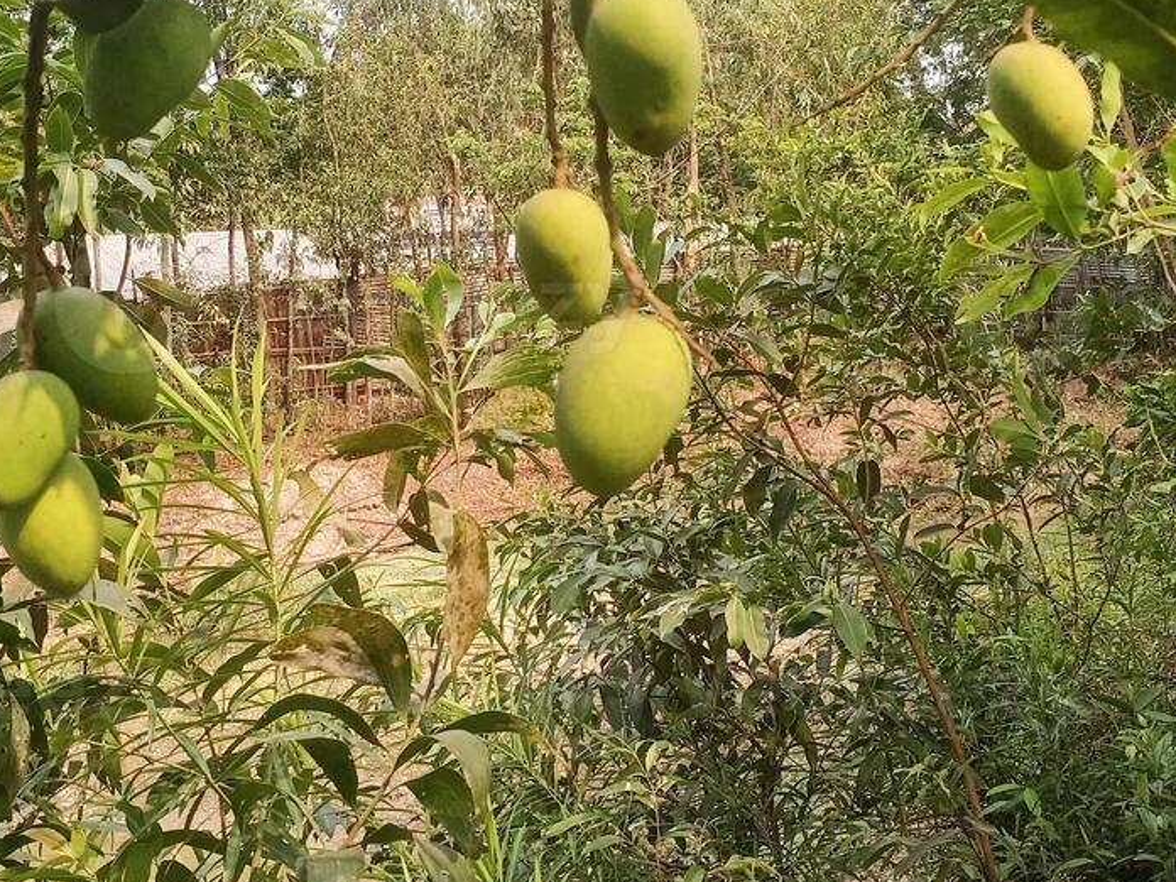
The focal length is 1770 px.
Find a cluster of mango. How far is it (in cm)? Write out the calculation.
Pixel: (48, 435)
Edge pixels: (24, 577), (90, 291)
Size in the image = √((90 - 24)² + (577 - 291)²) = 294 px
Physical size ≈ 16.4 cm
Depth = focal length · physical size / size in the image = 1770 · 16.4 / 294 = 98.7 cm
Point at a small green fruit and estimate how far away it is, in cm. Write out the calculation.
Pixel: (620, 399)
Edge pixels: (590, 490), (647, 315)
Size in the image = √((647 - 590)² + (490 - 315)²) = 184 px
Physical size ≈ 9.7 cm
Depth = focal length · physical size / size in the image = 1770 · 9.7 / 184 = 93.3 cm
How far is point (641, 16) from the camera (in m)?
0.867
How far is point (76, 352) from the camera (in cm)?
99.1
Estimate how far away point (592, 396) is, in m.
0.927
